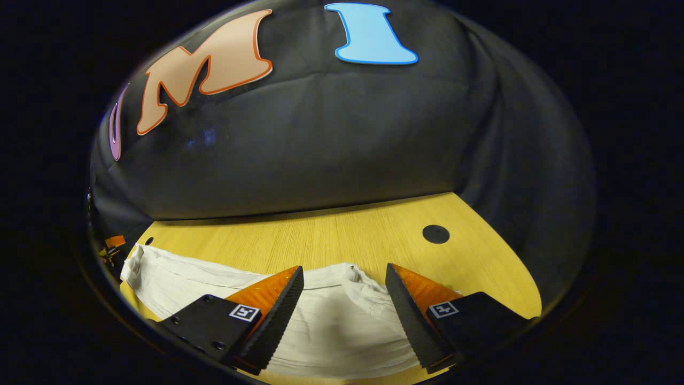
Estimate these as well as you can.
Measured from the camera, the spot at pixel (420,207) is 37.1 centimeters away.
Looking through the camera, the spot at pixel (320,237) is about 32.3 centimeters away.
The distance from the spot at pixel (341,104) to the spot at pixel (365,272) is 31.4 centimeters.
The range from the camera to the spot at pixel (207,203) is 32.4 centimeters.
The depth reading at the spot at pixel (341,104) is 25.6 centimeters.
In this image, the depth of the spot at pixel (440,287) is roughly 9.0 centimeters.
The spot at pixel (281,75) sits 21.2 centimeters from the camera.
